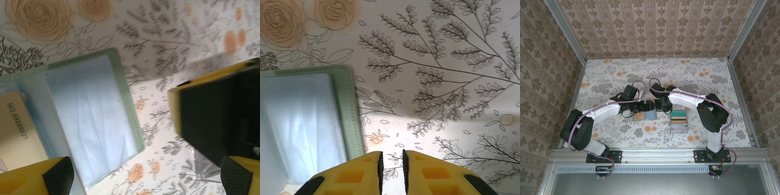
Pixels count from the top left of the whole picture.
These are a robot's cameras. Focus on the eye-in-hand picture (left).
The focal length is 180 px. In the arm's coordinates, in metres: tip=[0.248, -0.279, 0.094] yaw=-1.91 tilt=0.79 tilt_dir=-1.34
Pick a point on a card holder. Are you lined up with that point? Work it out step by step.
Card holder: pixel (92, 120)
Where the gripper would land if lowered straight down: (93, 137)
Offset right in the picture ≈ 0.000 m
Offset up in the picture ≈ 0.014 m
Picture right, in the arm's axes = (cos(yaw), sin(yaw)) = (cos(-1.91), sin(-1.91)) = (-0.333, -0.943)
Picture up, in the arm's axes = (-sin(yaw), cos(yaw)) = (0.943, -0.333)
Move = offset right * picture right + offset up * picture up = 0.000 * (-0.333, -0.943) + 0.014 * (0.943, -0.333) = (0.013, -0.005) m
Target = tip + move = (0.248, -0.279) + (0.013, -0.005) = (0.261, -0.284) m
Distance to move = sqrt(0.013^2 + (-0.005)^2) = 0.014 m
Lined up (within 0.02 m)? 0.014 < 0.02, so yes
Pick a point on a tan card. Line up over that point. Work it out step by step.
Tan card: pixel (14, 127)
Where the gripper would land if lowered straight down: (93, 137)
Offset right in the picture ≈ -0.051 m
Offset up in the picture ≈ 0.016 m
Picture right, in the arm's axes = (cos(yaw), sin(yaw)) = (cos(-1.91), sin(-1.91)) = (-0.333, -0.943)
Picture up, in the arm's axes = (-sin(yaw), cos(yaw)) = (0.943, -0.333)
Move = offset right * picture right + offset up * picture up = -0.051 * (-0.333, -0.943) + 0.016 * (0.943, -0.333) = (0.032, 0.043) m
Target = tip + move = (0.248, -0.279) + (0.032, 0.043) = (0.280, -0.236) m
Distance to move = sqrt(0.032^2 + 0.043^2) = 0.054 m
Lined up to begin with (within 0.02 m)? 0.054 >= 0.02, so no
